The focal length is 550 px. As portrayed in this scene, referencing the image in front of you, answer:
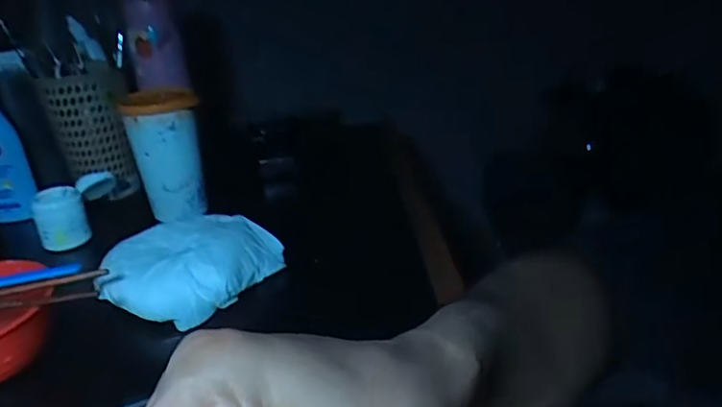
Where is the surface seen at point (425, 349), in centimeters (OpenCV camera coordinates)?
(2.3, 5.2, 19.7)

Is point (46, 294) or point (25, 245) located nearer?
point (46, 294)

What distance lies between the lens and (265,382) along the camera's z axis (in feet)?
0.500

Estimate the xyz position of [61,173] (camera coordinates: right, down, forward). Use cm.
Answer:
(-34.4, -3.5, 63.7)

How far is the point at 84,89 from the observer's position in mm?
572

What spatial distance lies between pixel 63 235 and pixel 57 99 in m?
0.149

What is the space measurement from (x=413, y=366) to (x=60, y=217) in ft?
1.501

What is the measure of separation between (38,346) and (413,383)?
0.293 m

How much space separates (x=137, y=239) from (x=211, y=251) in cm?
8.5

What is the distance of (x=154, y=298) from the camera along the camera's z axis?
402 mm

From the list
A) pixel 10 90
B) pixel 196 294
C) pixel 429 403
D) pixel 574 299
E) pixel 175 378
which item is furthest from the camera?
pixel 10 90

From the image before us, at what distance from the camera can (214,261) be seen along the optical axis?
0.412m

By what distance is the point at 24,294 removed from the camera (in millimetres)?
361

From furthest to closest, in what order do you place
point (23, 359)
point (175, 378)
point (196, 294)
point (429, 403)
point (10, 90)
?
point (10, 90), point (196, 294), point (23, 359), point (429, 403), point (175, 378)

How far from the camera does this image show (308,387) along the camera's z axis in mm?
157

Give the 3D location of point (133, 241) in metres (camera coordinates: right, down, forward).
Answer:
(-0.190, 0.032, 0.463)

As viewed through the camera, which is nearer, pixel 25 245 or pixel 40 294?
pixel 40 294

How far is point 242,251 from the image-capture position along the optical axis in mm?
443

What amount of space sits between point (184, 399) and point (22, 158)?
21.08 inches

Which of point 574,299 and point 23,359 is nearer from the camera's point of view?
point 574,299

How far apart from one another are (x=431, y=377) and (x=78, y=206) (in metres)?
0.464

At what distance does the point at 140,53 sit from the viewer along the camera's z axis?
2.031 feet

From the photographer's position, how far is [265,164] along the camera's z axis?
64.8 cm
